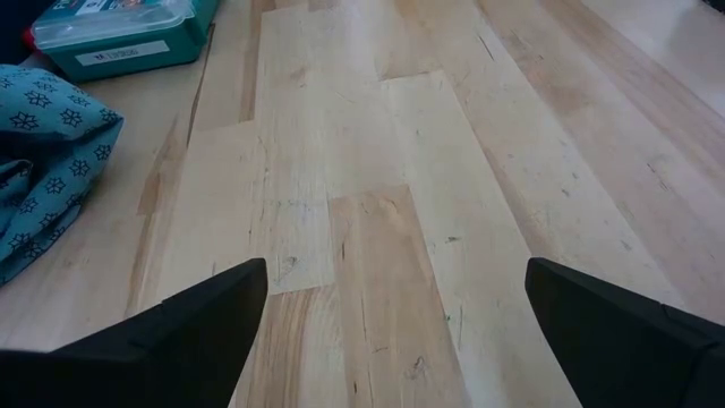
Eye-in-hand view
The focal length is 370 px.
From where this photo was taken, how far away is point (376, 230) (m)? 0.179 metres
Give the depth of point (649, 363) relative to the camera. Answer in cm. 6.7 centimetres
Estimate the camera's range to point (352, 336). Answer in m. 0.150 metres
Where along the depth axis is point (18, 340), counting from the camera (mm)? 170 millimetres
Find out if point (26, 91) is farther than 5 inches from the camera yes
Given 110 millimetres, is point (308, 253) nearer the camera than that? no
